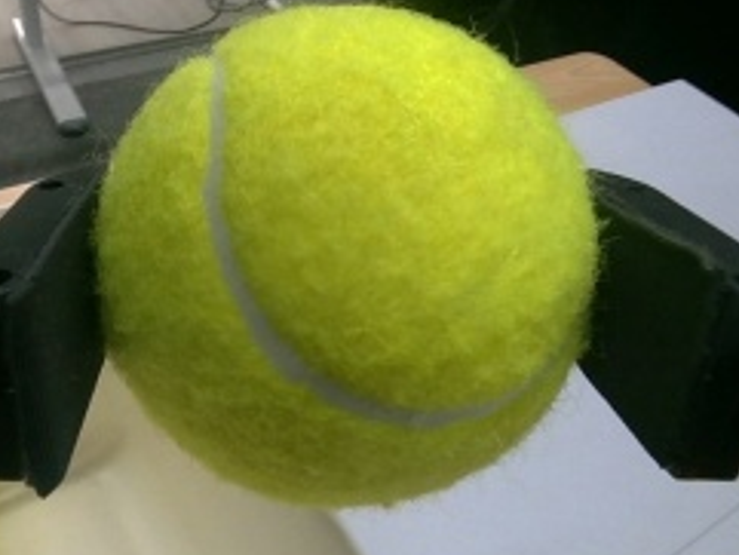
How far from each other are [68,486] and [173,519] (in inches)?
2.15

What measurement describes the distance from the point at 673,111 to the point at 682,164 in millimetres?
88

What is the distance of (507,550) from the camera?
317mm

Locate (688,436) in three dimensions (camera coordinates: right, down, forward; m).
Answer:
(0.038, 0.019, 0.084)

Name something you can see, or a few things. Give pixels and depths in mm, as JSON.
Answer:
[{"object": "yellow tennis ball", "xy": [348, 249], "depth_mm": 69}]

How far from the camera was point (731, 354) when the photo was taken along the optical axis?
0.080m

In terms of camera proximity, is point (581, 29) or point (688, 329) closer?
point (688, 329)

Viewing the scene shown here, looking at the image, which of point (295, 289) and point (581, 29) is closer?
point (295, 289)

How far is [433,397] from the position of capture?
0.075 metres

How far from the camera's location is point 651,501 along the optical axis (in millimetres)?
355

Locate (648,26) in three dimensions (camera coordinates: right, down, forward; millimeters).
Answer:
(590, -539, 1493)

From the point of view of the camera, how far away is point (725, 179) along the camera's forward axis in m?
0.584

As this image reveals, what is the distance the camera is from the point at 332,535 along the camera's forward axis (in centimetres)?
16.2

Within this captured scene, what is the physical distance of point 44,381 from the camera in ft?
0.243

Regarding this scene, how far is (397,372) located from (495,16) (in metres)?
1.736

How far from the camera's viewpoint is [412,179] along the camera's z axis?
0.071 metres

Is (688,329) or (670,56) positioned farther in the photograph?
(670,56)

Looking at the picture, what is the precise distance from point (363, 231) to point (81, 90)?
1.778 m
